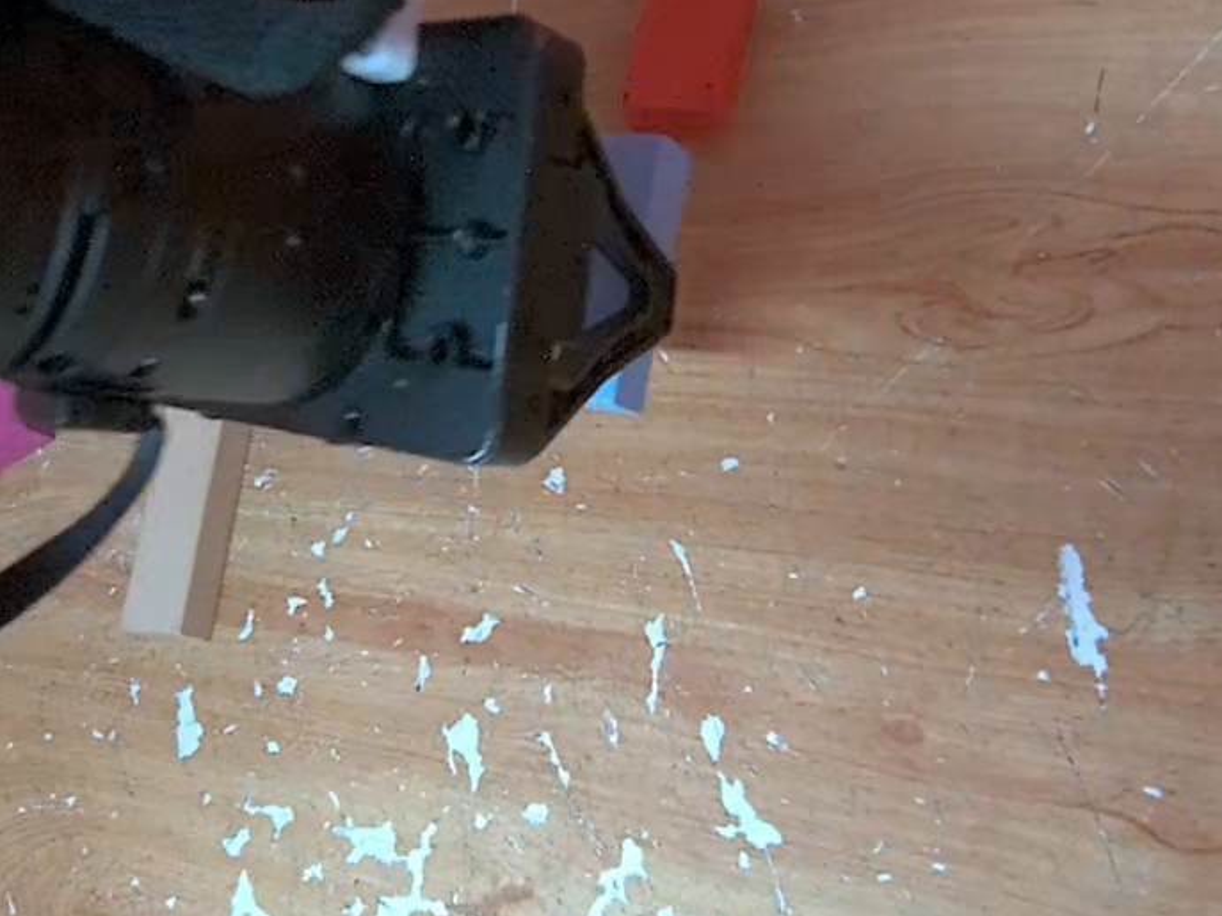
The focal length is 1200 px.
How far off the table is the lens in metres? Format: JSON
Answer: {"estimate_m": 0.299}
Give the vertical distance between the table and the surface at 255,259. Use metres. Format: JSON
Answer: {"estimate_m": 0.166}
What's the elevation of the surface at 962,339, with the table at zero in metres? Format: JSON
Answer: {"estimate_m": 0.000}
